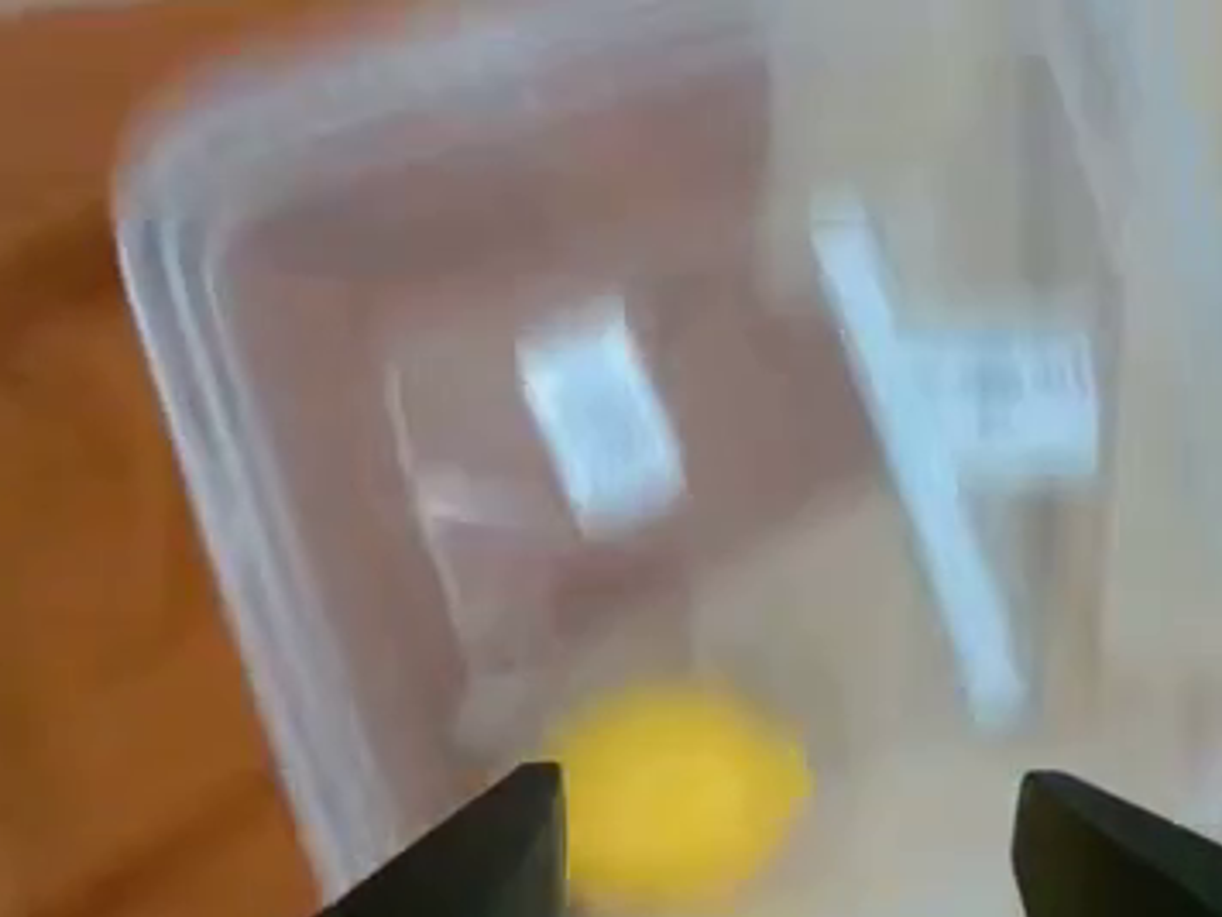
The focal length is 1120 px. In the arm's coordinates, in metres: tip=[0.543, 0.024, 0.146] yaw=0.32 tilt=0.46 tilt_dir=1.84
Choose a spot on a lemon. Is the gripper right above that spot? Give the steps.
Lemon: at (671, 798)
Where the gripper would land: (716, 783)
Gap right in the picture: about -0.008 m
Gap up in the picture: about -0.003 m
Picture right, in the arm's axes = (cos(yaw), sin(yaw)) = (cos(0.32), sin(0.32)) = (0.949, 0.315)
Picture up, in the arm's axes = (-sin(yaw), cos(yaw)) = (-0.315, 0.949)
Move = gap right * picture right + gap up * picture up = -0.008 * (0.949, 0.315) + (-0.003) * (-0.315, 0.949) = (-0.007, -0.005) m
New position = tip + move = (0.543, 0.024) + (-0.007, -0.005) = (0.536, 0.019) m
Length of the move = sqrt((-0.007)^2 + (-0.005)^2) = 0.009 m
Lined up (within 0.02 m)? 0.009 < 0.02, so yes
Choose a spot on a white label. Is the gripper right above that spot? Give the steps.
White label: at (973, 379)
Where the gripper would land: (716, 783)
Gap right in the picture: about 0.060 m
Gap up in the picture: about 0.088 m
Picture right, in the arm's axes = (cos(yaw), sin(yaw)) = (cos(0.32), sin(0.32)) = (0.949, 0.315)
Picture up, in the arm's axes = (-sin(yaw), cos(yaw)) = (-0.315, 0.949)
Move = gap right * picture right + gap up * picture up = 0.060 * (0.949, 0.315) + 0.088 * (-0.315, 0.949) = (0.029, 0.102) m
New position = tip + move = (0.543, 0.024) + (0.029, 0.102) = (0.572, 0.126) m
Length of the move = sqrt(0.029^2 + 0.102^2) = 0.106 m
Lined up (within 0.02 m)? 0.106 >= 0.02, so no
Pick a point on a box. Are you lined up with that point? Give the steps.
Box: at (732, 513)
Where the gripper would land: (716, 783)
Gap right in the picture: about 0.006 m
Gap up in the picture: about 0.057 m
Picture right, in the arm's axes = (cos(yaw), sin(yaw)) = (cos(0.32), sin(0.32)) = (0.949, 0.315)
Picture up, in the arm's axes = (-sin(yaw), cos(yaw)) = (-0.315, 0.949)
Move = gap right * picture right + gap up * picture up = 0.006 * (0.949, 0.315) + 0.057 * (-0.315, 0.949) = (-0.012, 0.056) m
New position = tip + move = (0.543, 0.024) + (-0.012, 0.056) = (0.531, 0.080) m
Length of the move = sqrt((-0.012)^2 + 0.056^2) = 0.057 m
Lined up (within 0.02 m)? 0.057 >= 0.02, so no
